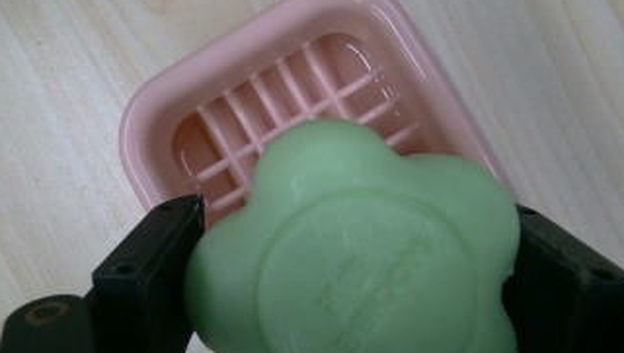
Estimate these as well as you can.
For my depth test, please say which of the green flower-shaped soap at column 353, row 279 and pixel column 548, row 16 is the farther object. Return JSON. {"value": "pixel column 548, row 16"}
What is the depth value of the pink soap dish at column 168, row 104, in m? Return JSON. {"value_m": 0.111}
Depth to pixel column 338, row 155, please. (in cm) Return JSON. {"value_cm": 7.3}
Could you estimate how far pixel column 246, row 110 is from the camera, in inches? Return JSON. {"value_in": 5.0}
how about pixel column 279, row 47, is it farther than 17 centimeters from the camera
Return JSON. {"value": false}
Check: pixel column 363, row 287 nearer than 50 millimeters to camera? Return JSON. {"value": false}
